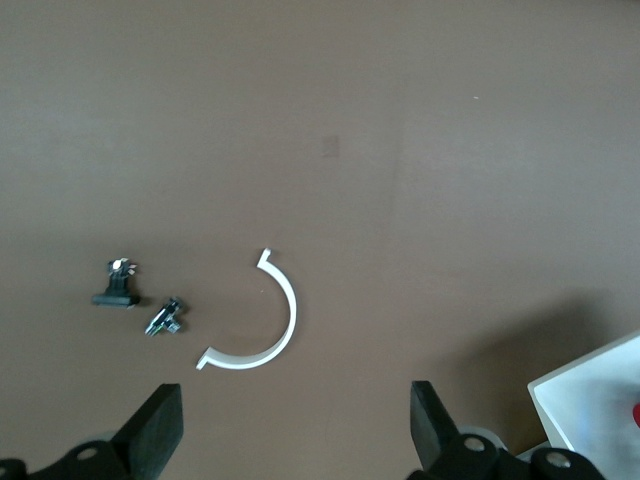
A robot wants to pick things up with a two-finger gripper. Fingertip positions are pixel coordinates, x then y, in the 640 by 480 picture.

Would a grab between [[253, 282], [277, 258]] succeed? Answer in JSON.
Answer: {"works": false, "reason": "off_balance"}

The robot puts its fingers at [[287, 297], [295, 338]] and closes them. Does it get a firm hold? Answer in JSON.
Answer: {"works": false, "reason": "finger_hits_object"}

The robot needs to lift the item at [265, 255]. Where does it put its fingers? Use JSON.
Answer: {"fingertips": [[274, 333], [292, 343]]}

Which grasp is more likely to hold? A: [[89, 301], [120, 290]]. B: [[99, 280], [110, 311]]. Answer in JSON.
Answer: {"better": "B", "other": "finger_hits_object"}

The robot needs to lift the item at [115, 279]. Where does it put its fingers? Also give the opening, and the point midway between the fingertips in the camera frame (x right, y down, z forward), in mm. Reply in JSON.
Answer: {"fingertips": [[96, 282], [145, 286]], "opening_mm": 66, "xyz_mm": [-278, 55, 531]}

